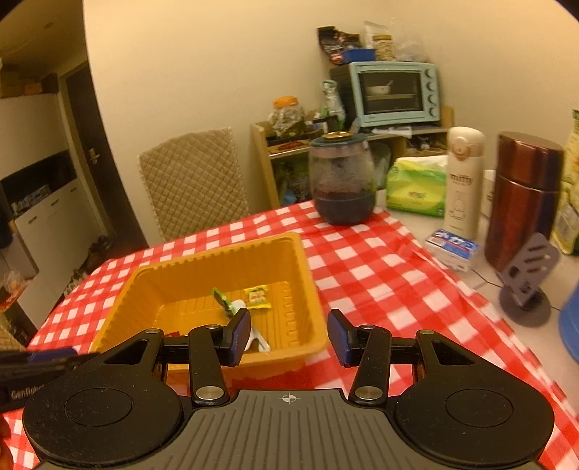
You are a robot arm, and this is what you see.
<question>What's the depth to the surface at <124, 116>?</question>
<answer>1.048 metres</answer>
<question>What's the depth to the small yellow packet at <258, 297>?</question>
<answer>0.362 metres</answer>
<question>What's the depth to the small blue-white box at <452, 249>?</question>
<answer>0.340 metres</answer>
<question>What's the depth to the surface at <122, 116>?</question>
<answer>1.046 metres</answer>
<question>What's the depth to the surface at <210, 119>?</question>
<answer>1.159 metres</answer>
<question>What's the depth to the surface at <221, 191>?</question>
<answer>1.119 metres</answer>
